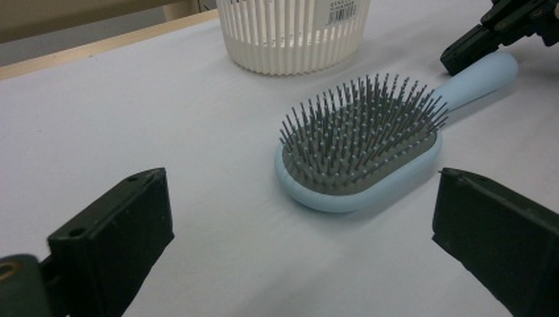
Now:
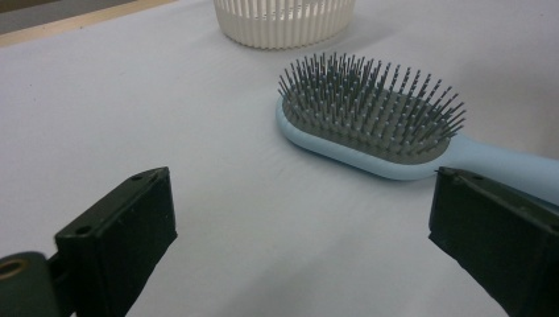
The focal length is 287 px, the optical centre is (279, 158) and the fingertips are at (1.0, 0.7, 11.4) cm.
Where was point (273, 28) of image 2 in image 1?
[282, 54]
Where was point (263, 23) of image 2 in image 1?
[271, 49]
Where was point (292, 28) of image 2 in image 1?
[301, 54]
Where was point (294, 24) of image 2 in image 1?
[303, 50]
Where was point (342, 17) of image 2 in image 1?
[351, 42]
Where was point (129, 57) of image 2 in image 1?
[138, 85]
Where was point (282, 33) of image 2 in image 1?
[291, 59]
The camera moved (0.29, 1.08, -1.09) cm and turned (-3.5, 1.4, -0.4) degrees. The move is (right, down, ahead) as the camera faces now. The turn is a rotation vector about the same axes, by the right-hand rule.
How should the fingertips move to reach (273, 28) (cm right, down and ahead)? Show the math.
Same point in image 1: (282, 54)
Lens distortion: small
Corrected for the turn = (282, 54) rotated by (3.5, -1.4, 0.4) degrees = (276, 34)
Shift in y = 34 − 28 = 6 px, too small to triangulate
Depth ≈ 25.7 cm
Right of the camera = (x − centre x) × depth ÷ focal length = (273 − 279) × 25.7 ÷ 287 = -0.5 cm
Down from the camera = (y − centre y) × depth ÷ focal length = (28 − 158) × 25.7 ÷ 287 = -11.6 cm
Offset = (right, down, depth) − fingertips = (-0.5, -11.6, 25.7) − (1.0, 0.7, 11.4) = (-1.5, -12.3, 14.3) cm
Between the fingers? no
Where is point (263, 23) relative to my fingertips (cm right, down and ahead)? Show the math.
Same point in image 1: (271, 49)
Lens distortion: small
Corrected for the turn = (271, 49) rotated by (3.5, -1.4, 0.4) degrees = (265, 28)
Shift in y = 28 − 23 = 5 px, too small to triangulate
Depth ≈ 25.5 cm
Right of the camera = (x − centre x) × depth ÷ focal length = (263 − 279) × 25.5 ÷ 287 = -1.4 cm
Down from the camera = (y − centre y) × depth ÷ focal length = (23 − 158) × 25.5 ÷ 287 = -12.0 cm
Offset = (right, down, depth) − fingertips = (-1.4, -12.0, 25.5) − (1.0, 0.7, 11.4) = (-2.4, -12.7, 14.1) cm
Between the fingers? no
